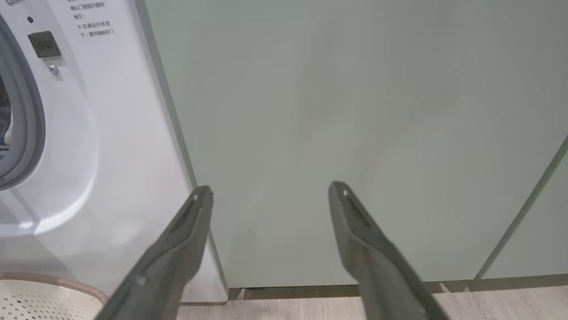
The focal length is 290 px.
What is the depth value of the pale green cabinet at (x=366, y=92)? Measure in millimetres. 263 mm
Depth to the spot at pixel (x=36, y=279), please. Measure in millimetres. 413 mm
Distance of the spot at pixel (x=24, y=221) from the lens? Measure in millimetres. 376 mm
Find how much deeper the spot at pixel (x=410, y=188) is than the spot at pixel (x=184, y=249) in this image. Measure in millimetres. 264 mm
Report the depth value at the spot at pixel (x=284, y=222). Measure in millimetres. 369 mm
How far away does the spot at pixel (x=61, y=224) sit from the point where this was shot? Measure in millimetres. 361 mm
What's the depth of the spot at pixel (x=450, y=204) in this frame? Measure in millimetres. 361 mm
